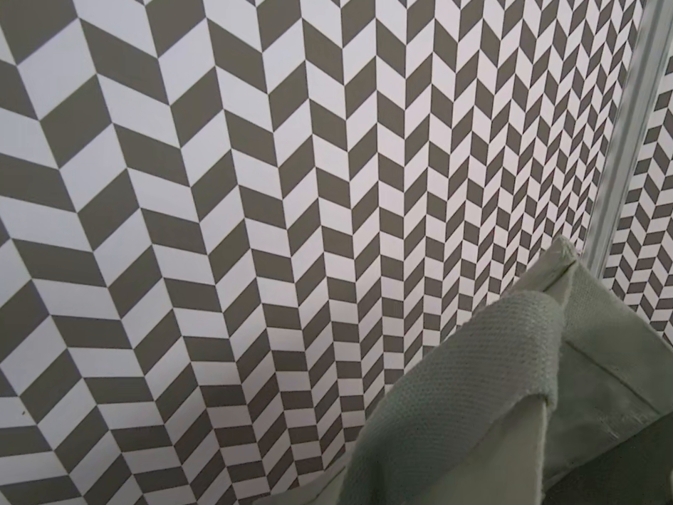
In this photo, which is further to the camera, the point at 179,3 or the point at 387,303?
the point at 387,303

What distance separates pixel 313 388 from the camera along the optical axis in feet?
1.395

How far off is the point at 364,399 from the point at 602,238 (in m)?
0.412

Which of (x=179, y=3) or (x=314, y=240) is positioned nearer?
(x=179, y=3)

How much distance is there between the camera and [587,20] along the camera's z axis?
44.9 centimetres

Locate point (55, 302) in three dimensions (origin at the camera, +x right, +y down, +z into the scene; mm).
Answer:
(-131, 26, 294)

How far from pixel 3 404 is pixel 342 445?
27.0cm

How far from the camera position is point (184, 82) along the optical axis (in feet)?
0.932

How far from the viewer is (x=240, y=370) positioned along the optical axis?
0.374 m

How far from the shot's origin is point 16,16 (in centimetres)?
24.3

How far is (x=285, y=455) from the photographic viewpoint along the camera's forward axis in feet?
1.430

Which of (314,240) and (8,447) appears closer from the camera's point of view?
(8,447)

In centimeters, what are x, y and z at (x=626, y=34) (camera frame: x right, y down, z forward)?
(32.5, -23.7, 49.7)

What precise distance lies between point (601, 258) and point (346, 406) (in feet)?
1.462

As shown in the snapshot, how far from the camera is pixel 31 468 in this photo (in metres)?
0.320

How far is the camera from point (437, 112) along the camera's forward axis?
1.274 ft

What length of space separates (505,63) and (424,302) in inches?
8.68
